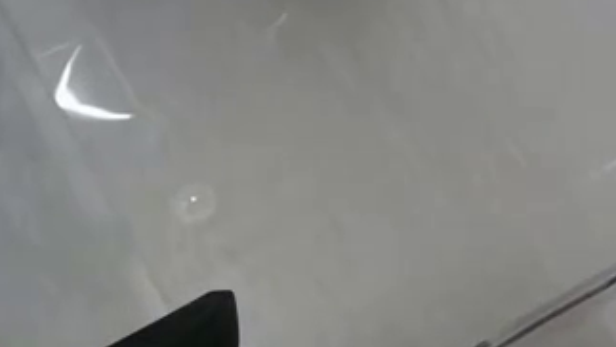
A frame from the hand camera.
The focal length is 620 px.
The z-distance from the camera to the point at (548,23) is 37 centimeters.
The picture puts the point at (100,54) at a depth of 39 centimeters.
The camera's distance to the point at (376,132) comes out to 36 centimeters.
